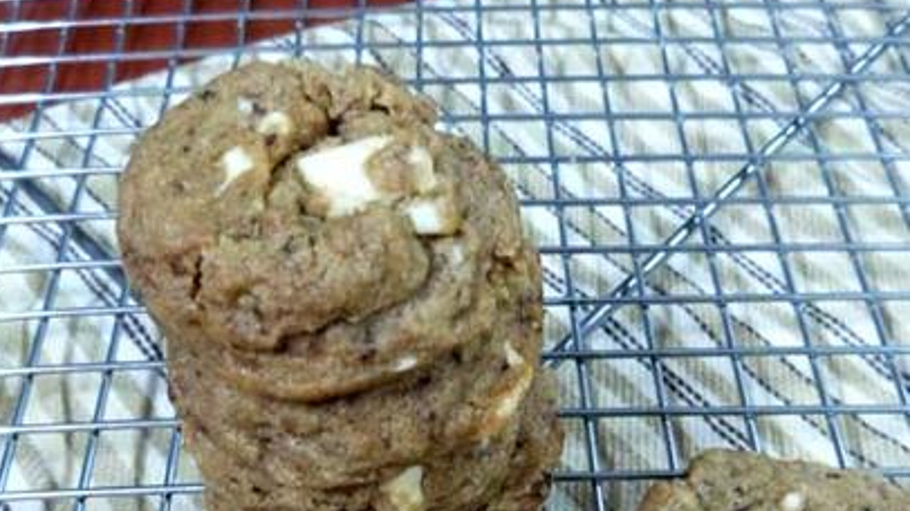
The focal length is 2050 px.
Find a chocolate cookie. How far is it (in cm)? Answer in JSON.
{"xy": [317, 229], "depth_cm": 30.4}
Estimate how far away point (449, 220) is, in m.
0.310
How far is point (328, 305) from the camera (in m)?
0.300
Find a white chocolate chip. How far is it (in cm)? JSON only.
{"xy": [346, 173], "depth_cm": 31.1}
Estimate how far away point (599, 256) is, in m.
0.444
